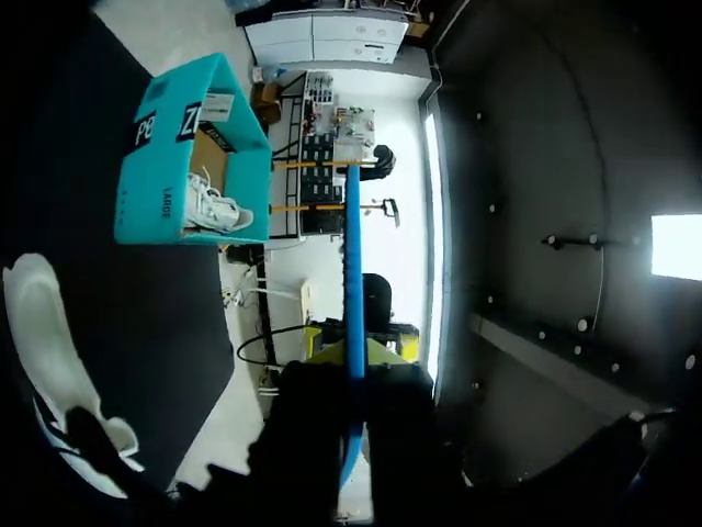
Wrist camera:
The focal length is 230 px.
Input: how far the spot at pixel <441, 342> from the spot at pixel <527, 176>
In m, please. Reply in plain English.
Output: About 2.6 m apart.
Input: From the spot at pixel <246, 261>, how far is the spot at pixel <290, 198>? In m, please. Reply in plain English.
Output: 1.2 m or so.
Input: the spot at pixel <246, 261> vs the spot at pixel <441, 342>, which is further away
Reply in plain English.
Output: The more distant is the spot at pixel <441, 342>.
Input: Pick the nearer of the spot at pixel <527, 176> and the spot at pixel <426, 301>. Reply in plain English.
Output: The spot at pixel <527, 176>, by the look of it.
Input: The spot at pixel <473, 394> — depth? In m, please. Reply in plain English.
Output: Approximately 3.2 m.
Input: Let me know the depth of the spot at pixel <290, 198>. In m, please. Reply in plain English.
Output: Estimated at 3.0 m.
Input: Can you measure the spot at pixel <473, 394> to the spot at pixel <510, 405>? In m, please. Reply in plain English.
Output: approx 1.0 m
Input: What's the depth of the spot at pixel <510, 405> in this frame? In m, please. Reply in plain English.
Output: Looks like 2.3 m.
